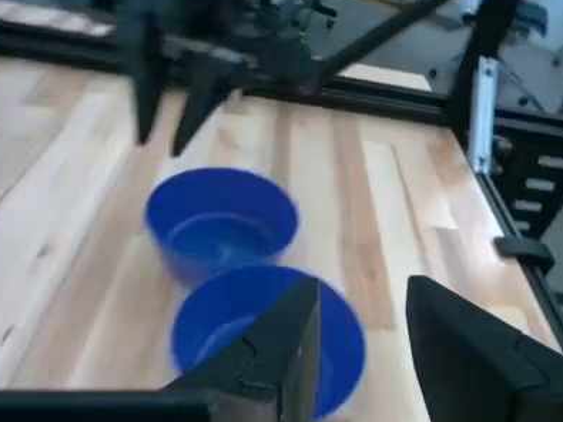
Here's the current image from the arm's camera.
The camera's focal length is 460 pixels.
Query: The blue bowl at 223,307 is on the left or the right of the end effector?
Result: left
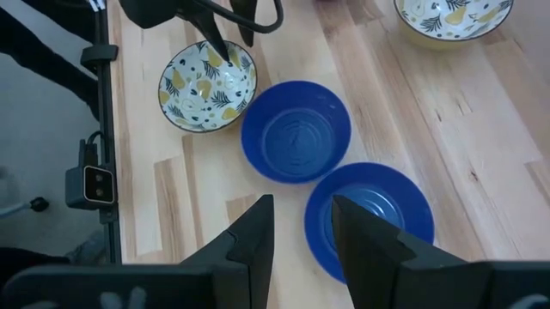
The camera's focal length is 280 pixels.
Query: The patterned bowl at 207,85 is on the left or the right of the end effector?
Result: left
